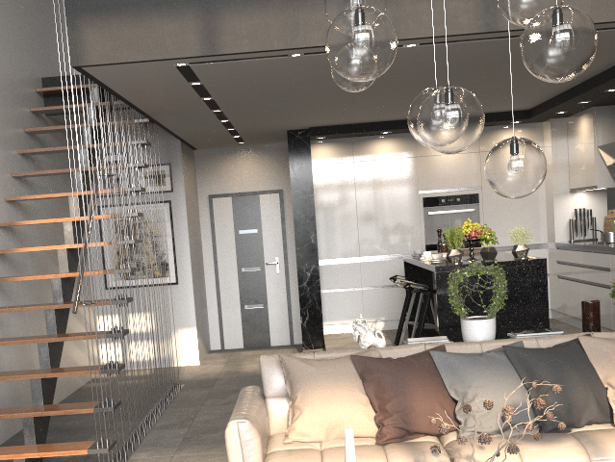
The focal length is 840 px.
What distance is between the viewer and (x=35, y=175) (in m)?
7.56

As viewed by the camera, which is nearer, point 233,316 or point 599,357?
point 599,357

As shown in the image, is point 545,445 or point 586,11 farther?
point 586,11

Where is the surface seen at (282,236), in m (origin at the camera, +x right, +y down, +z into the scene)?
(-0.33, 0.08, 11.10)

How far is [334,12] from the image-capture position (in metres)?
3.05

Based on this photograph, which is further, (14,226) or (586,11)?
(14,226)

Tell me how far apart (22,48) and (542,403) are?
662 centimetres

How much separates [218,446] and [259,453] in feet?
6.61

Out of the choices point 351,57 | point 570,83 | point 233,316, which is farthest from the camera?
point 233,316

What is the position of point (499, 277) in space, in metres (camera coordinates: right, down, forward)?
(1.18, 0.29, 5.25)

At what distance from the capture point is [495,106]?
905cm

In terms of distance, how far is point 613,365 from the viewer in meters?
4.59

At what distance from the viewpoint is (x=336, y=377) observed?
4.61 meters

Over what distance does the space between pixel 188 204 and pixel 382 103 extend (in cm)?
305

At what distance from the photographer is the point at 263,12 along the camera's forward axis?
531 cm

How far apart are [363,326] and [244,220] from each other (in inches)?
237

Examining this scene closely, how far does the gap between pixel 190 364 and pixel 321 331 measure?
1640 mm

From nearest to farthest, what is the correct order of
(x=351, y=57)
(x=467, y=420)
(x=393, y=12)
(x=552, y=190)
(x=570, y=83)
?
(x=351, y=57) → (x=467, y=420) → (x=393, y=12) → (x=570, y=83) → (x=552, y=190)

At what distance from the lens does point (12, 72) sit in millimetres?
7751

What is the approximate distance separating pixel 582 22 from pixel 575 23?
0.09 ft

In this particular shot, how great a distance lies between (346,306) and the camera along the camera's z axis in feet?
33.0

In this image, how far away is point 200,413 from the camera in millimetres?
7209

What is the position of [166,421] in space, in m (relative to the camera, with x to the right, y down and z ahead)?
(-1.20, 1.61, 7.00)
